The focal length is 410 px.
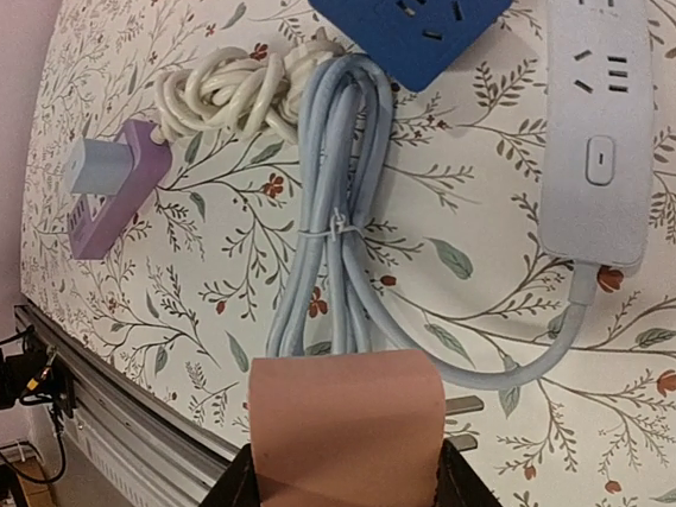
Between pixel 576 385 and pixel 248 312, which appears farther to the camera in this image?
pixel 248 312

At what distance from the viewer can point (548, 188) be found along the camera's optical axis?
0.449 ft

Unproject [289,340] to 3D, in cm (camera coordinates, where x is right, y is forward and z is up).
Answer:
(-2.3, 18.9, -4.1)

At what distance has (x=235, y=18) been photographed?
26.2 centimetres

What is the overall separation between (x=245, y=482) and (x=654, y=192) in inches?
7.12

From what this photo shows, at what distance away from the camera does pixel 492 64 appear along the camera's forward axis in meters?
0.17

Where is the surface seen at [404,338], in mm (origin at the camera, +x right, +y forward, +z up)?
(29, 173, -37)

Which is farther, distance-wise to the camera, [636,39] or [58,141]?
[58,141]

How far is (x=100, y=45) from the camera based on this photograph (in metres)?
0.39

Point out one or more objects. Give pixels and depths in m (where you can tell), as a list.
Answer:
- prongs (460, 406): 0.182 m
- grey power strip (596, 125): 0.125 m
- plug (341, 445): 0.080 m
- blue cube socket (412, 12): 0.130 m
- grey cable (329, 232)

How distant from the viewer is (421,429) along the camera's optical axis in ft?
0.27

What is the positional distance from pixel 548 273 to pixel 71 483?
0.72 meters

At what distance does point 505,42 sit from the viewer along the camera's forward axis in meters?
0.17

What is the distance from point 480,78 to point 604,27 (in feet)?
0.22

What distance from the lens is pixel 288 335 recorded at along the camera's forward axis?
0.622ft

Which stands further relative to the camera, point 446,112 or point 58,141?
point 58,141

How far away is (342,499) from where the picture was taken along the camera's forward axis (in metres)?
0.08

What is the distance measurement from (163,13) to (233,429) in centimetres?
37.0
